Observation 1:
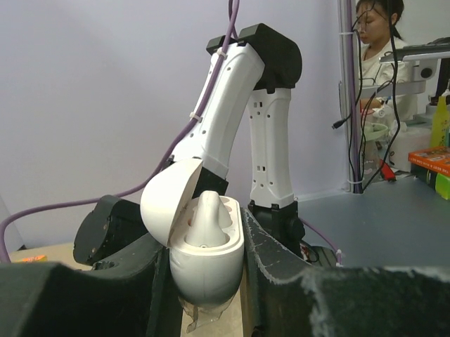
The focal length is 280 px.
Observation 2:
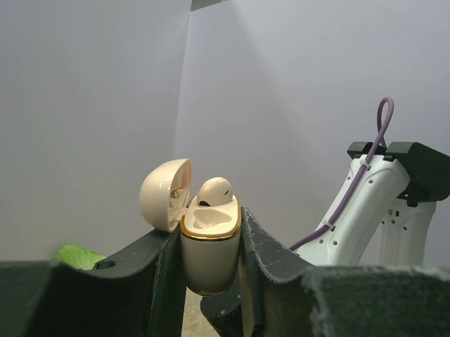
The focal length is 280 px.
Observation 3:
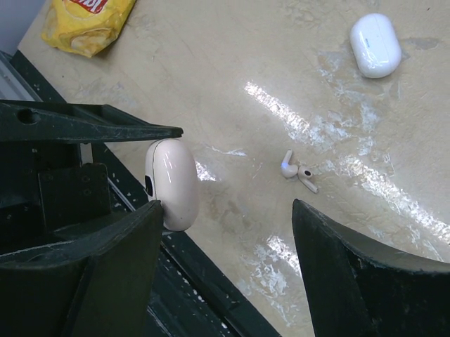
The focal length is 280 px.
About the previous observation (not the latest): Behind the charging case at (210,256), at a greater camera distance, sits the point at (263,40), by 79.4 cm.
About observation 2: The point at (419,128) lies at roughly 67.6 cm from the camera.
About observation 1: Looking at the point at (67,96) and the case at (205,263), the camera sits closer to the case at (205,263).
